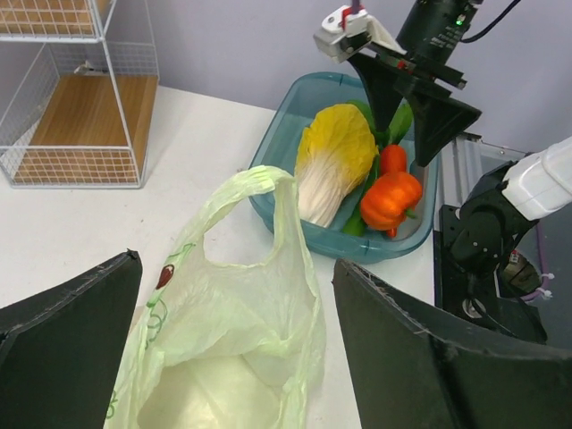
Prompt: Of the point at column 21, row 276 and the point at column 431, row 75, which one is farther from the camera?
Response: The point at column 21, row 276

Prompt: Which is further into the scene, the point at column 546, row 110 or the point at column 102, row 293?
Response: The point at column 546, row 110

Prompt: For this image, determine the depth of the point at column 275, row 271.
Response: Roughly 15.5 inches

